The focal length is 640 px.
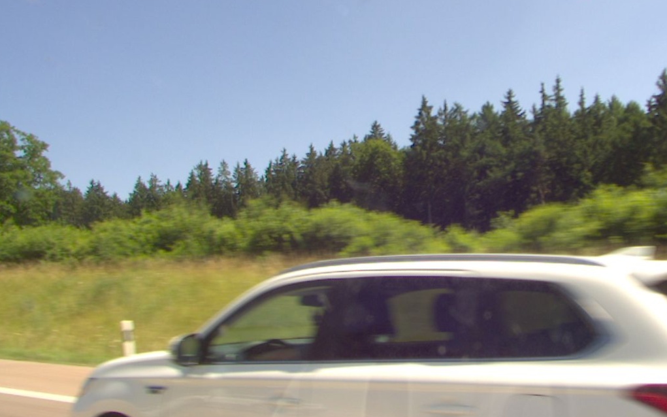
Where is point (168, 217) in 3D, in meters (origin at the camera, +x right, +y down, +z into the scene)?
(-8.37, 0.53, 34.69)

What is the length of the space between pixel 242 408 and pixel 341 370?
656 mm

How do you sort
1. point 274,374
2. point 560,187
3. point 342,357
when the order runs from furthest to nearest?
point 560,187 → point 274,374 → point 342,357

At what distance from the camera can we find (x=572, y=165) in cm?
7656

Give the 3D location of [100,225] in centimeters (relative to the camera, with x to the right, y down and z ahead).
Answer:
(-1242, 105, 3681)

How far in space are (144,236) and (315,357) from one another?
105 feet

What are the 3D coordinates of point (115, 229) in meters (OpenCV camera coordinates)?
(-11.54, 1.19, 36.48)

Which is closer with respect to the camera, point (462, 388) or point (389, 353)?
point (462, 388)

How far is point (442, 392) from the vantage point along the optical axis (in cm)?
268

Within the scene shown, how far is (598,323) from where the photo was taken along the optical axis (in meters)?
3.40

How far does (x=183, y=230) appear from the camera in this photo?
107ft

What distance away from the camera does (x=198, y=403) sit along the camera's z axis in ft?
12.3

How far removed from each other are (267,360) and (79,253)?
35.0 meters

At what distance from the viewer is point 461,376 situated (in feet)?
8.70

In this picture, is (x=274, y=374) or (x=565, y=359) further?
(x=274, y=374)

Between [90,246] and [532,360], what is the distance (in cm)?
3542

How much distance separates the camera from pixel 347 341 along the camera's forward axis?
3.12 metres

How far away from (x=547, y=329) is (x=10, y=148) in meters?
91.3

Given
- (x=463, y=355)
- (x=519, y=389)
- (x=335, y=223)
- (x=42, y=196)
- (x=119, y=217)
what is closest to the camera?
(x=519, y=389)

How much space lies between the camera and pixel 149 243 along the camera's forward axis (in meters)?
32.9

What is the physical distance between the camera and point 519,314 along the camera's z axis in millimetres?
2694

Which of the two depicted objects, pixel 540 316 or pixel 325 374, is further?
pixel 325 374

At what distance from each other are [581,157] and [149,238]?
57.7 m
